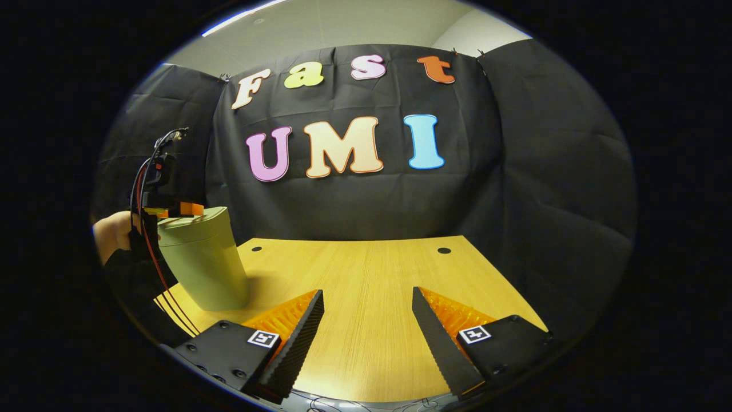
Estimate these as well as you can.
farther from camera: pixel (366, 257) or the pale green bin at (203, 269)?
Pixel (366, 257), it's more distant.
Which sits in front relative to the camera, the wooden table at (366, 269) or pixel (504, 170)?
The wooden table at (366, 269) is in front.
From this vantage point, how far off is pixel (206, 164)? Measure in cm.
Pixel (206, 164) sits about 93.0 cm away.
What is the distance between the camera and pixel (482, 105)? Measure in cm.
I'd estimate 58.6 cm.
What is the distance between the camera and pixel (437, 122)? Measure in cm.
About 66.6 cm from the camera.
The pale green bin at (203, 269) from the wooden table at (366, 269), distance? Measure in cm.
Approximately 45.7 cm.
